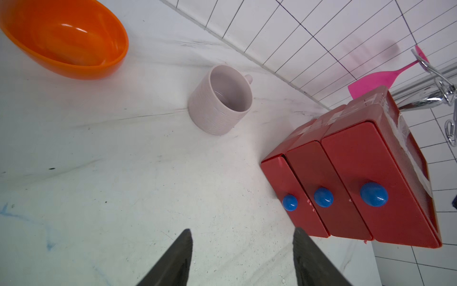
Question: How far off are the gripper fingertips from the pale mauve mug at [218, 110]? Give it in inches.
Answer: Estimated at 7.6 inches.

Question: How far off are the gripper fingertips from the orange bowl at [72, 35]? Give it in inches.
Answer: Estimated at 13.2 inches.

